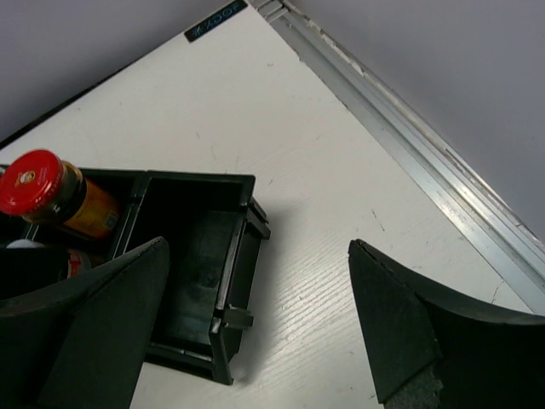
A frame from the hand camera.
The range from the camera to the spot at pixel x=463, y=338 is 0.062m.
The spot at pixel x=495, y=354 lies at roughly 0.054m from the camera.
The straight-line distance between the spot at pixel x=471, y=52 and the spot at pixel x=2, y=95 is 0.660m.
